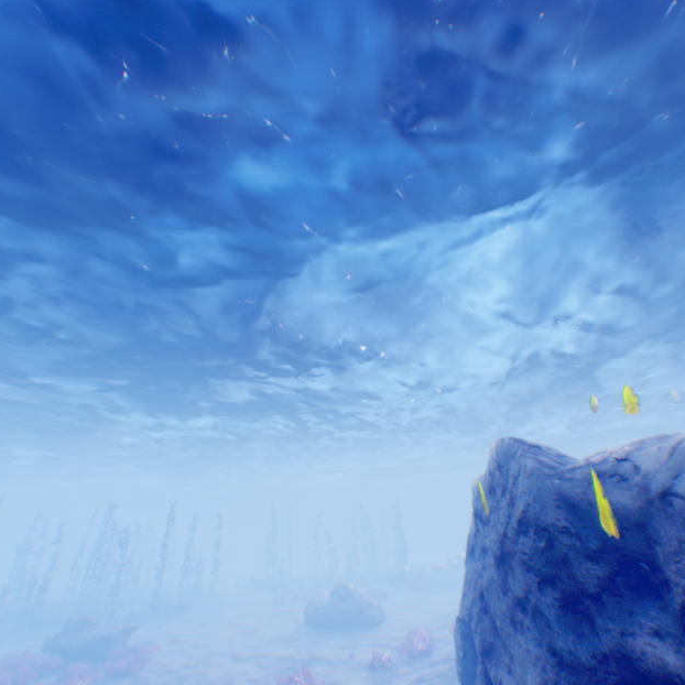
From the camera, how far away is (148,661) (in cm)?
1716

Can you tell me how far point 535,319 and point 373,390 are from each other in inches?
387

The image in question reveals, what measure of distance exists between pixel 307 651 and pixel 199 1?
24.4 metres

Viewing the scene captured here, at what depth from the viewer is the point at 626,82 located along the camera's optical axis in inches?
259

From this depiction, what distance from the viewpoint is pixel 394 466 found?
160 ft

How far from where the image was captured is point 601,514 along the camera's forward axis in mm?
2866

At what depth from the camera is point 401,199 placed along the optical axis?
28.9ft

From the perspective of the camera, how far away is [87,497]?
72.4 metres

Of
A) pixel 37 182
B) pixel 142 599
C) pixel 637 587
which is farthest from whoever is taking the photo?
pixel 142 599

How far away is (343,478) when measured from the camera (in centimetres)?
5880

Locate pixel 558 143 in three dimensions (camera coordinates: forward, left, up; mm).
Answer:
(7633, -4697, 4317)

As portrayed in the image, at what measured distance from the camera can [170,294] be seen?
12.0 meters

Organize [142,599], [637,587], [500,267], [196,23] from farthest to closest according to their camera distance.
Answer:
1. [142,599]
2. [500,267]
3. [196,23]
4. [637,587]

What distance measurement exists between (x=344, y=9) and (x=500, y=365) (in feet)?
54.2

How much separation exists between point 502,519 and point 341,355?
1120 cm

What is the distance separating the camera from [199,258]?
34.3 feet

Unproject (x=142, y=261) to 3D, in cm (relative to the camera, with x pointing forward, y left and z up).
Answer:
(1050, 596, 242)

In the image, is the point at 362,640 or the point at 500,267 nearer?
the point at 500,267

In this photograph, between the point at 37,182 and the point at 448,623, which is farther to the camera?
the point at 448,623

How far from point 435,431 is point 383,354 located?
17.2 metres

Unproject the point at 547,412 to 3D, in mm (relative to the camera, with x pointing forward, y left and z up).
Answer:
(26784, -15600, -5303)

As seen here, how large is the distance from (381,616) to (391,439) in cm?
1366

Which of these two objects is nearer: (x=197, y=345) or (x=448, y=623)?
(x=197, y=345)
